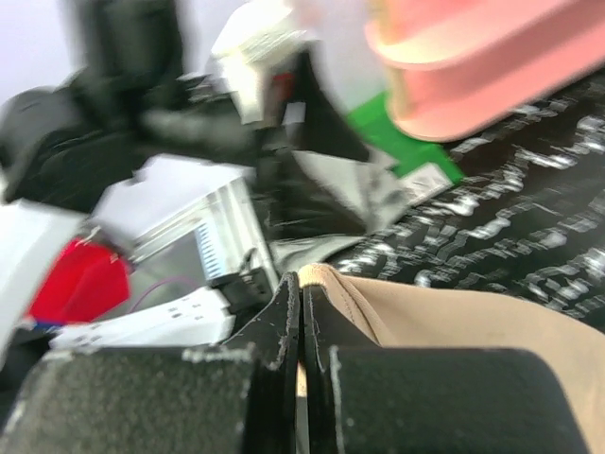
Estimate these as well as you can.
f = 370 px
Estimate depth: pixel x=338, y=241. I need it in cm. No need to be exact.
61

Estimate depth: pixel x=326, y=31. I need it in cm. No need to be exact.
56

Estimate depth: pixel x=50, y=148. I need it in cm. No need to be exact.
23

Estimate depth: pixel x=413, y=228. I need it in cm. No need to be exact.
60

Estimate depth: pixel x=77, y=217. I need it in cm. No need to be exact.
27

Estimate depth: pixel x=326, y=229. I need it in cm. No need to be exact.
29

